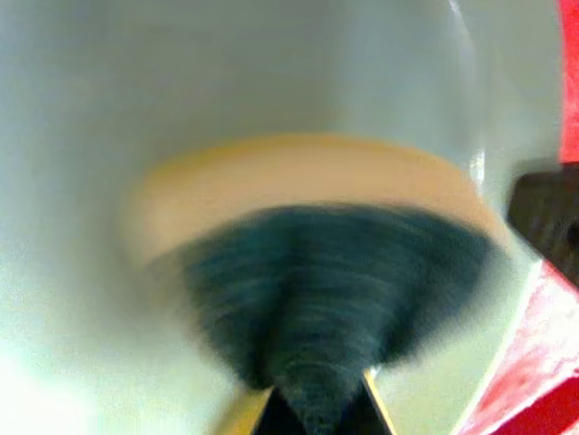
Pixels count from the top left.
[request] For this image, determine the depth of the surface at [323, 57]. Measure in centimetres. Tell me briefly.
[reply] Depth: 9.3 cm.
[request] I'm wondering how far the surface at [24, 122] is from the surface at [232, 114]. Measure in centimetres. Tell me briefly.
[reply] About 3.6 cm.
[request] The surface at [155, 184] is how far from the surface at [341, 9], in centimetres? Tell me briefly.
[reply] Somewhere around 5.0 cm.
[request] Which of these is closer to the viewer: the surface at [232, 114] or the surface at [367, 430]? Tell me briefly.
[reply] Closer: the surface at [367, 430]
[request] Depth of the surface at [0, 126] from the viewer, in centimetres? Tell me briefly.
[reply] About 7.9 cm.
